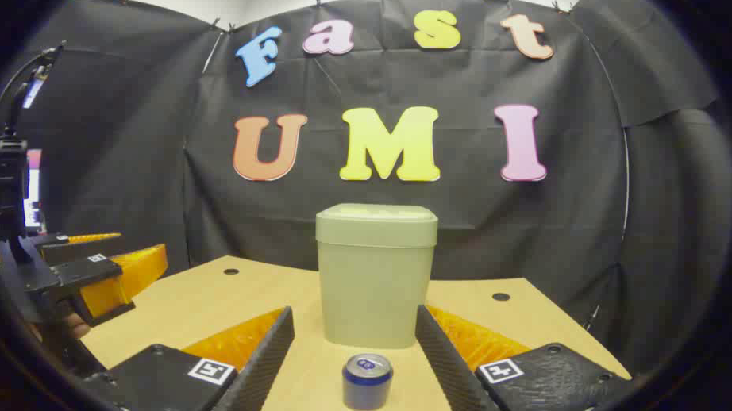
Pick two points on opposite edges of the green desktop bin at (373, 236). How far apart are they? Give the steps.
Actual size ≈ 18.3 cm
Opposite edges: (320, 274), (430, 278)
Apparent size = √((430 − 320)² + (278 − 274)²) = 110 px
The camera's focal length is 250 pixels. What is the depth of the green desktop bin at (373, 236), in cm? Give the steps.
Distance from the camera = focal length × actual size / apparent size = 250 × 18.3 / 110 = 41.6 cm
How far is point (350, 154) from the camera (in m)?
0.89
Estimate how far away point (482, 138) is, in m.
0.76
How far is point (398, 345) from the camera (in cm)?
40.8
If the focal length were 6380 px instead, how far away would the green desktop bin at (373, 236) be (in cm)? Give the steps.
Distance from the camera = focal length × actual size / apparent size = 6380 × 18.3 / 110 = 1061.4 cm
